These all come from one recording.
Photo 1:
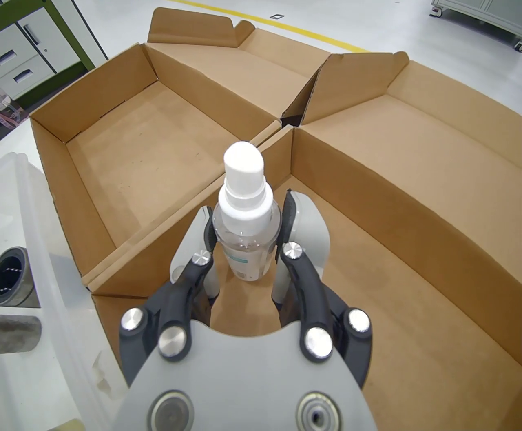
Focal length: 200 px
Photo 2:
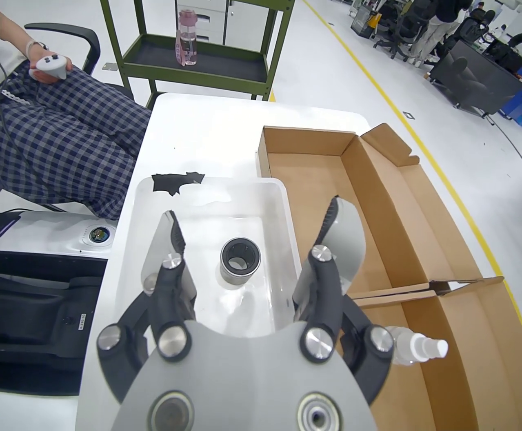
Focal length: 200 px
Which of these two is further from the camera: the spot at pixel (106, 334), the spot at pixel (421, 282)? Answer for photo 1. the spot at pixel (421, 282)
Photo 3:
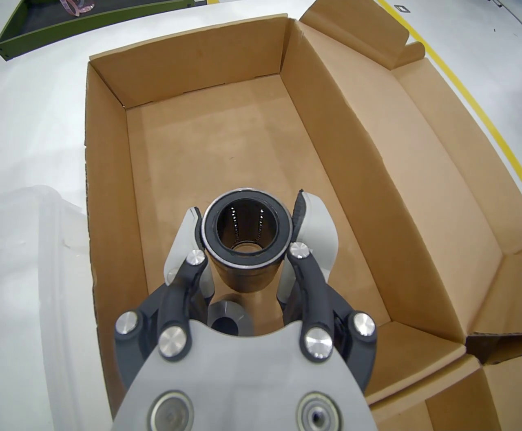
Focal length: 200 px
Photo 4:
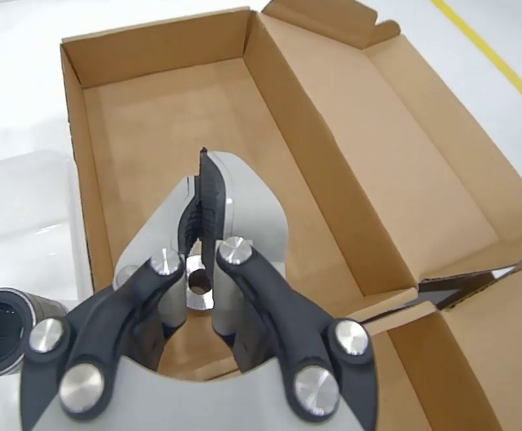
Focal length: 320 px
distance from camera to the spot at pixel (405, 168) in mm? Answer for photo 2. 505 mm
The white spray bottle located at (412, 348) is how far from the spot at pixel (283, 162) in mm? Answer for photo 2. 354 mm
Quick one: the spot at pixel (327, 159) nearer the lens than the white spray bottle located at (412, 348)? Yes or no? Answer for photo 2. no
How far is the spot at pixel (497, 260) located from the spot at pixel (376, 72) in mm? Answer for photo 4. 283 mm
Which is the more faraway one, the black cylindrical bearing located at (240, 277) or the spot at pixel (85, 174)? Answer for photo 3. the spot at pixel (85, 174)
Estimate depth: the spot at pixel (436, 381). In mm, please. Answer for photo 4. 247 mm
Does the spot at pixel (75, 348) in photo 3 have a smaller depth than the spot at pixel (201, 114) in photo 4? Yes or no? yes
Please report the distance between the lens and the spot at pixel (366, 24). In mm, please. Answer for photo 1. 1403 mm
